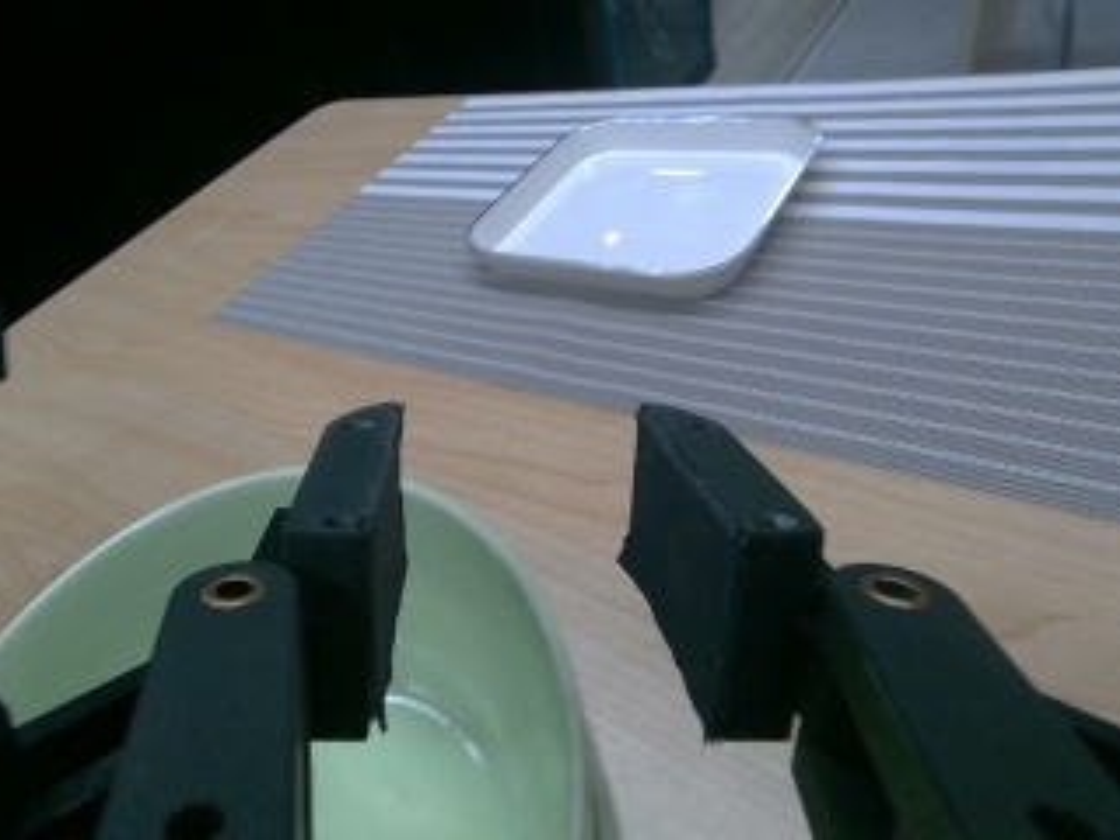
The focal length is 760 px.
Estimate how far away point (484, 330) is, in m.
0.37
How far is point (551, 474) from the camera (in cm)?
28.9
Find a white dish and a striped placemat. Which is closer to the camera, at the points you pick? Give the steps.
White dish: at (635, 215), depth ≈ 40.4 cm
Striped placemat: at (950, 334), depth ≈ 28.3 cm
Comparison: 28.3 < 40.4
Closer to the camera: striped placemat
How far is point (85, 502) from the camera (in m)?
0.36
